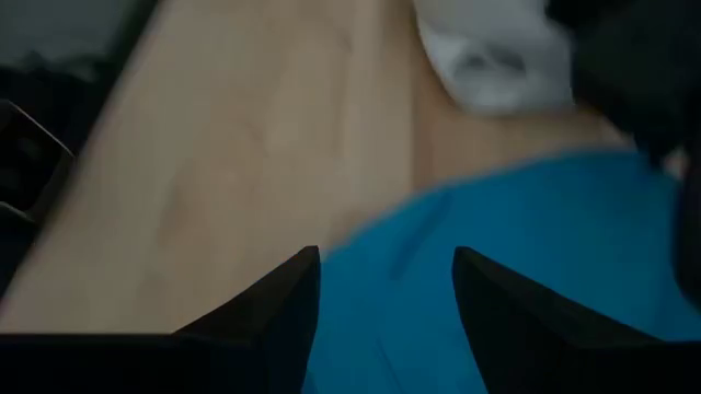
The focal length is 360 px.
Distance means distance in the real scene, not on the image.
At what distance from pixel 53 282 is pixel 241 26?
0.21 meters

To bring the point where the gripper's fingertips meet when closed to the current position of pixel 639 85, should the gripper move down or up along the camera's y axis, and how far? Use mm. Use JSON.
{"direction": "up", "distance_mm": 62}

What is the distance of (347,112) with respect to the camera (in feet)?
0.78

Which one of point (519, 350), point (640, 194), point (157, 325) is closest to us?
point (519, 350)

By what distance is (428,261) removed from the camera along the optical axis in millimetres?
192

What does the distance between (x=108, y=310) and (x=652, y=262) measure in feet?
0.95

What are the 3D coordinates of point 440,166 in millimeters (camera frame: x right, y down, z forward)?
(55, -20, 224)

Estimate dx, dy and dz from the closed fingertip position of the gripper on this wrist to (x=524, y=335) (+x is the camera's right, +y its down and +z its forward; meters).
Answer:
(0.023, 0.008, -0.041)

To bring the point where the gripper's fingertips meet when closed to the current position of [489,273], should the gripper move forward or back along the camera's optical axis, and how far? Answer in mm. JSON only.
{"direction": "back", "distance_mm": 25}

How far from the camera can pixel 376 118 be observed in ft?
0.78

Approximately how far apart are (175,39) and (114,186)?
123mm

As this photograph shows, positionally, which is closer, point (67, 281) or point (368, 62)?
point (67, 281)

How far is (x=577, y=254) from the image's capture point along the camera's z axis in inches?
7.96

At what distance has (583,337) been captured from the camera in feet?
0.19

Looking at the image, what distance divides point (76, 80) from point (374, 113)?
18.8cm

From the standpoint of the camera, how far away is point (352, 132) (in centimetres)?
23.0

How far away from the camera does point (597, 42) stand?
149 mm

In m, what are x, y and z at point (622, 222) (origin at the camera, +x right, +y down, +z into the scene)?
(0.164, 0.015, 0.214)

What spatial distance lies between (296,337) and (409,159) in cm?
16.3

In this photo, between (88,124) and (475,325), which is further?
(88,124)

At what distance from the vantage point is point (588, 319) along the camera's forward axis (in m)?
0.06

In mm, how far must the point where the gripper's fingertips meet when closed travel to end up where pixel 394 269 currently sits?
82

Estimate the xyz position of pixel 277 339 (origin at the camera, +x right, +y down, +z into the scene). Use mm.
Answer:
(-14, 26, 66)

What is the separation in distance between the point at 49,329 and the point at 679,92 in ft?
0.91

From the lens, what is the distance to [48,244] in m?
0.18

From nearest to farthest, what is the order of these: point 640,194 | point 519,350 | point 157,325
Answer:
point 519,350
point 157,325
point 640,194
